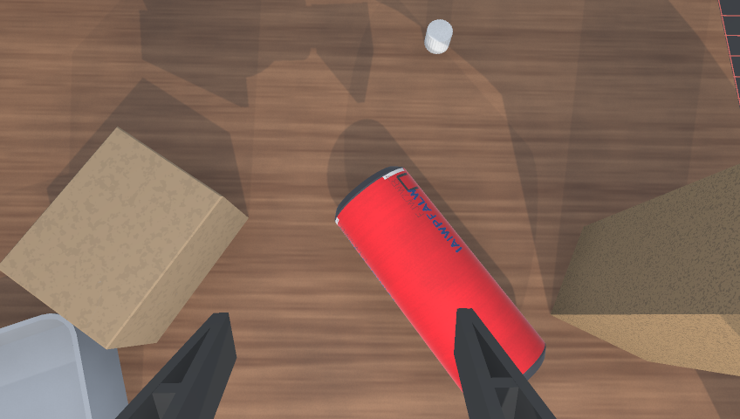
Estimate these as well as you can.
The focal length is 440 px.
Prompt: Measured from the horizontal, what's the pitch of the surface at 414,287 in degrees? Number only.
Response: 35

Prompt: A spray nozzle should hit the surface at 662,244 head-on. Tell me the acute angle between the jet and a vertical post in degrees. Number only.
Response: 90

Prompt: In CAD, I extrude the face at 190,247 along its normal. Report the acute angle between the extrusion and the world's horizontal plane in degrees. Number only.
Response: 0

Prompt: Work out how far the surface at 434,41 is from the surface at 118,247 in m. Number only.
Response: 0.237

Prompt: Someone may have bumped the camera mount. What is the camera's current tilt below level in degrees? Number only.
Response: 76

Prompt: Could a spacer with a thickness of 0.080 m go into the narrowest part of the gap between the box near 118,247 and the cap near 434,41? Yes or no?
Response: Yes

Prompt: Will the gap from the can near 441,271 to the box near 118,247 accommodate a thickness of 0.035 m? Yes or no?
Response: Yes

